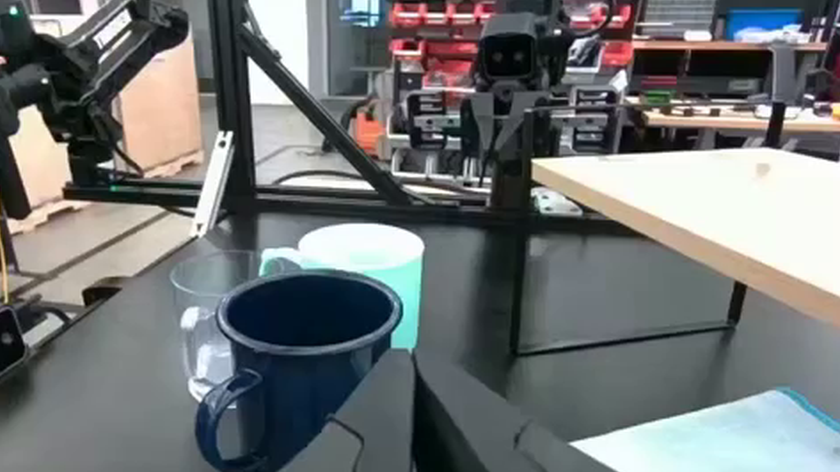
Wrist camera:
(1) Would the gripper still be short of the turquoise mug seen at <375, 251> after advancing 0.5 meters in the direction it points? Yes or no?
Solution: No
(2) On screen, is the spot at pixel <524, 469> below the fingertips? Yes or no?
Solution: Yes
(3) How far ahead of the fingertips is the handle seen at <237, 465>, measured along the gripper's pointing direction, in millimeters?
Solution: 141 millimeters
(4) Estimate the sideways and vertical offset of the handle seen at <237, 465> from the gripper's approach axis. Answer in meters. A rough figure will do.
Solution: Left 0.07 meters / down 0.14 meters
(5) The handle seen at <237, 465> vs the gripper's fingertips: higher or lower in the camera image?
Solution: Lower
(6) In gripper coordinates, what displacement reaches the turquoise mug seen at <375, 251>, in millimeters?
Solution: Right 6 millimeters / down 80 millimeters / forward 309 millimeters
